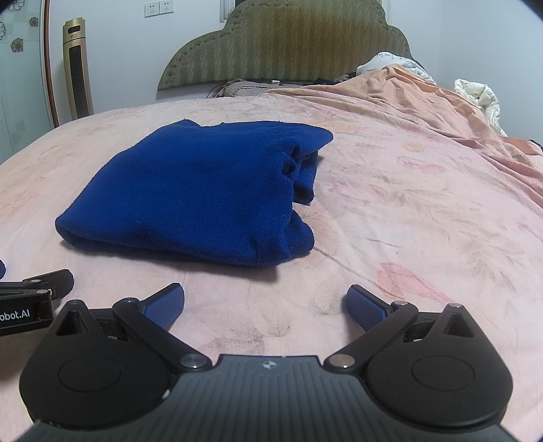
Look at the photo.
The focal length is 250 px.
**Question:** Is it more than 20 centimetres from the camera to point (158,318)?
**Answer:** No

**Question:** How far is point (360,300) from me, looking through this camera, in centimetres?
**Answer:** It's 11.7 centimetres away.

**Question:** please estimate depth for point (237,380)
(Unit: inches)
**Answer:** Approximately 2.0 inches.

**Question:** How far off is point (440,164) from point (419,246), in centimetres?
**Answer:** approx 22.1 centimetres

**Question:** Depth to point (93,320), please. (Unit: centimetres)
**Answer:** Maybe 6.7 centimetres.

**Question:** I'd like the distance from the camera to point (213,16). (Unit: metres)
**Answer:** Somewhere near 1.061 metres.

